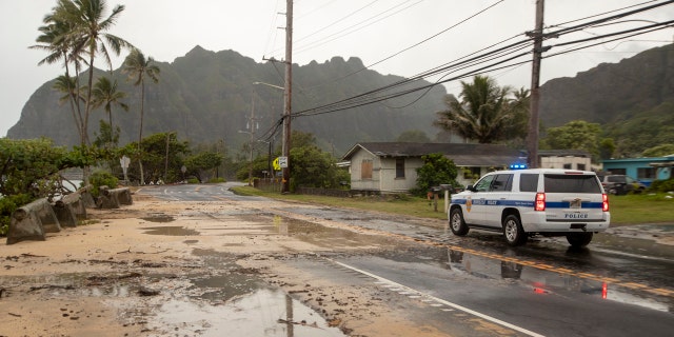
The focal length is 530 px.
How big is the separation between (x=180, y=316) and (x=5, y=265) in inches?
202

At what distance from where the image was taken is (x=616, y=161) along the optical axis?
43250 millimetres

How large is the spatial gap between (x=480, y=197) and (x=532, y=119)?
18.8ft

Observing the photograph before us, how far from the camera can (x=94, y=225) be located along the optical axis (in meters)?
16.6

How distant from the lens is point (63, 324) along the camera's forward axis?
5707 mm

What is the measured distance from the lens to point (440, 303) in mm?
6812

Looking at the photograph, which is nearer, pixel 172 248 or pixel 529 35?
pixel 172 248

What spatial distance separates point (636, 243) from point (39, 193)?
17.7 metres

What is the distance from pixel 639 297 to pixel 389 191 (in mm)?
30348

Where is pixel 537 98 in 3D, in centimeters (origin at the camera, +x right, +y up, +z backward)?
(688, 240, -1806)

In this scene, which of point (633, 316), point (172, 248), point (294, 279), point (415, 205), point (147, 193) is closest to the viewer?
point (633, 316)

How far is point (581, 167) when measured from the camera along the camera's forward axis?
43.9 metres

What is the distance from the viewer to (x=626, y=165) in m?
42.3

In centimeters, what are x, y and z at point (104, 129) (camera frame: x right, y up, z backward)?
(-3077, 523, -6975)

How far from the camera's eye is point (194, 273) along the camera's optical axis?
8.87 metres

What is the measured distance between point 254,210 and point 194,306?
1818cm

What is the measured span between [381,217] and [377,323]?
15.8m

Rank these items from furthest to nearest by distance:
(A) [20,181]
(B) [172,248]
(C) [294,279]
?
(A) [20,181] > (B) [172,248] > (C) [294,279]

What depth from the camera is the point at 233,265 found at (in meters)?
9.62

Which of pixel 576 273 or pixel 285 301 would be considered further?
pixel 576 273

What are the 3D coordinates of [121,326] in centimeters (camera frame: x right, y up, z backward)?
(-233, -171, -569)

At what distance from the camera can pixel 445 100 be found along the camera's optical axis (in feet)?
173

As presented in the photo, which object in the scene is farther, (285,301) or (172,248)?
(172,248)
